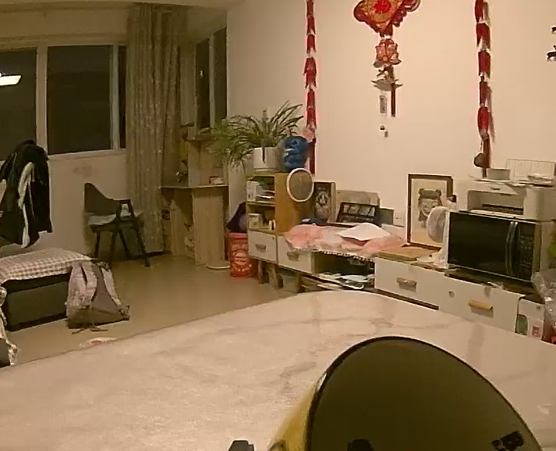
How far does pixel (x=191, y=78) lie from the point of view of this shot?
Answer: 4.66 m
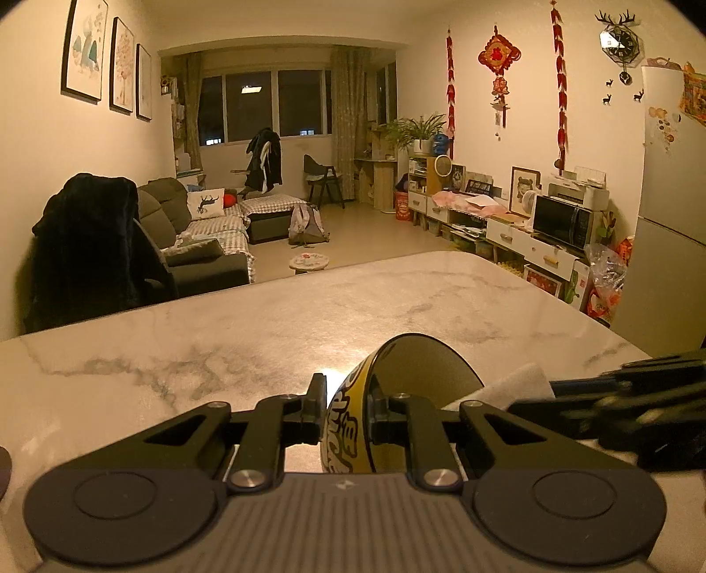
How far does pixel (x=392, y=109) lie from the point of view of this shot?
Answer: 3.68 m
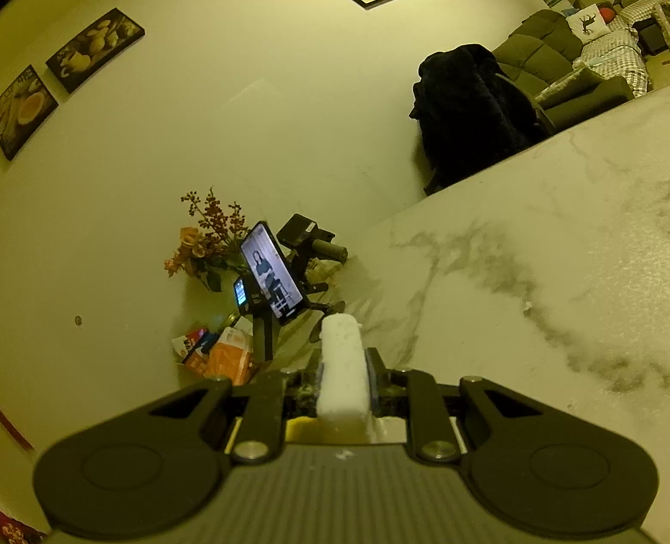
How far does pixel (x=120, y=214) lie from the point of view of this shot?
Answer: 0.79 m
